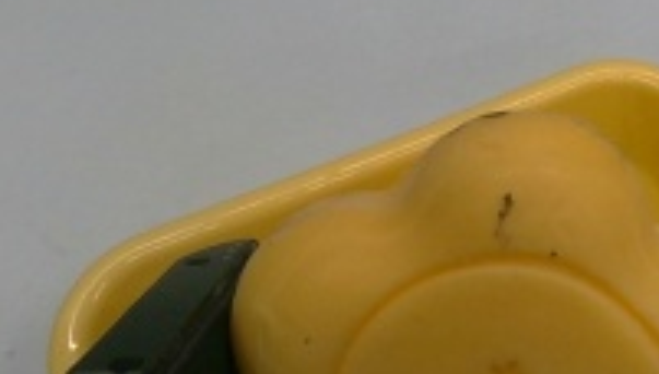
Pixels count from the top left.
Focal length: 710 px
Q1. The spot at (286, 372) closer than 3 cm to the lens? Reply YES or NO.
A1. NO.

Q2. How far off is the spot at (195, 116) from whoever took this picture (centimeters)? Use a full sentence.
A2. The distance from the camera to the spot at (195, 116) is 18.9 cm.

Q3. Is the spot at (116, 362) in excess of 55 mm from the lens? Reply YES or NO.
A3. YES.

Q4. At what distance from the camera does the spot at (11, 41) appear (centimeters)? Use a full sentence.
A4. In this image, the depth of the spot at (11, 41) is roughly 21.0 cm.

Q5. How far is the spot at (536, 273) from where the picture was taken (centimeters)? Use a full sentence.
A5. The depth of the spot at (536, 273) is 6.4 cm.

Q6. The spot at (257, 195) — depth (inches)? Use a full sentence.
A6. The distance from the camera to the spot at (257, 195) is 5.1 in.

